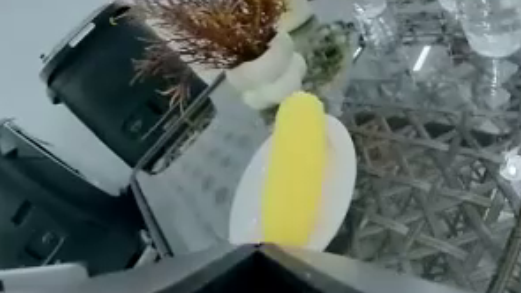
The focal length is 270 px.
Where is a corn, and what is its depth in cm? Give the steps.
Location: (297, 157)
Opposite edges: (269, 165), (323, 172)
Size in the image = √((323 − 269)² + (172 − 165)²) = 54 px
Actual size ≈ 4.7 cm
Distance = focal length × actual size / size in the image = 270 × 4.7 / 54 = 23.5 cm
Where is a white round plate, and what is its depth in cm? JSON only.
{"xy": [341, 152], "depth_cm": 23.4}
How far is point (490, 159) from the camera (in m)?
0.174
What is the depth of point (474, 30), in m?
0.216
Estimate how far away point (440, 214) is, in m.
0.174
